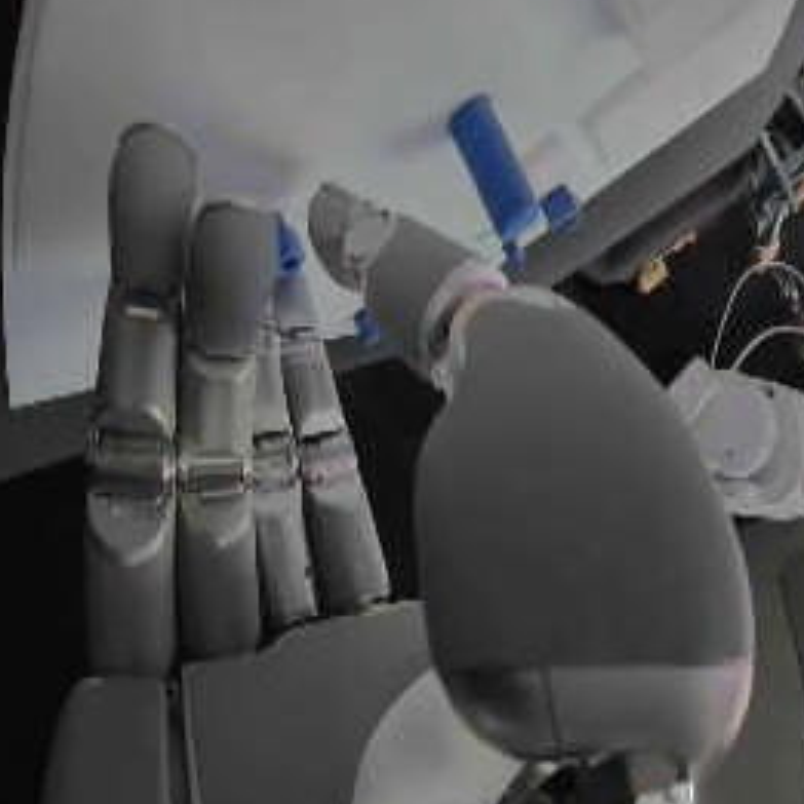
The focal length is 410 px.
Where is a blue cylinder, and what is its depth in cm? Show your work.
Pixel: (497, 177)
Endpoints: (464, 102), (523, 231)
Size in pixels = √((523 - 464)² + (231 - 102)²) = 142 px
Real size ≈ 4.1 cm
Distance = focal length · real size / size in pixels = 410 · 4.1 / 142 = 11.8 cm
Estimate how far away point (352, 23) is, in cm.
8.7
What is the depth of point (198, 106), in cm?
8.6
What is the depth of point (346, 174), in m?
0.143
